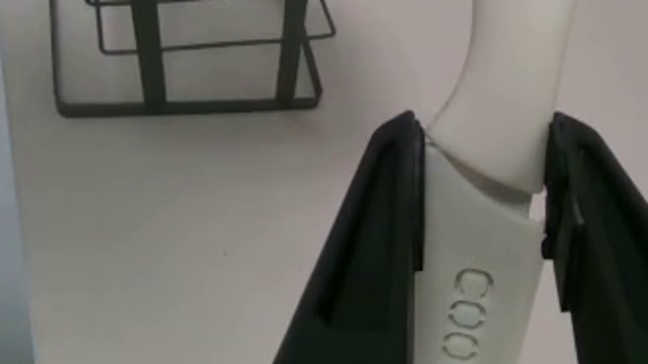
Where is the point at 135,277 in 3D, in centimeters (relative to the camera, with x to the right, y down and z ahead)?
(-8.2, 4.2, 30.9)

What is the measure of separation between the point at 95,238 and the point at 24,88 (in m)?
0.090

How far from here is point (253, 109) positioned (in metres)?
0.359

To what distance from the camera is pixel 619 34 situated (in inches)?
17.83

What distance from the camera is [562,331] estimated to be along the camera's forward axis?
33.2 centimetres

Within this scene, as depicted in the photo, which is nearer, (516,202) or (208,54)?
(516,202)

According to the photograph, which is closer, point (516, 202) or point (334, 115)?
point (516, 202)

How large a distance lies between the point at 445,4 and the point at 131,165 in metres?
0.229

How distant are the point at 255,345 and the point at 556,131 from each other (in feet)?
0.738

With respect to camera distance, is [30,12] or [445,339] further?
[30,12]

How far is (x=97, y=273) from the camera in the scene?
30.8 cm

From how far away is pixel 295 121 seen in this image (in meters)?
0.363

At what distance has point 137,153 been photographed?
0.339m

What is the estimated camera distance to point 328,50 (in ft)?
1.284

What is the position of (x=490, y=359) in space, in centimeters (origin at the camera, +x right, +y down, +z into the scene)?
(3.3, 3.5, 12.6)

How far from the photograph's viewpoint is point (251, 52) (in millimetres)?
377

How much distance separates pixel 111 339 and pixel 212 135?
0.110m

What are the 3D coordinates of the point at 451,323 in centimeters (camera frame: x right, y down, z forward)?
(2.4, 2.7, 12.3)

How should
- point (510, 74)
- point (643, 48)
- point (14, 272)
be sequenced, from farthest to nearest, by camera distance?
point (14, 272) > point (643, 48) > point (510, 74)

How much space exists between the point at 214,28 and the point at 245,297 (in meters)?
0.158

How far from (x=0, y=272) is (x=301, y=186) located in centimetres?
81.5

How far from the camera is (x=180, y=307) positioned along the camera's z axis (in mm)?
306

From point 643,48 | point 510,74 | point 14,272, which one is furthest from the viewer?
point 14,272
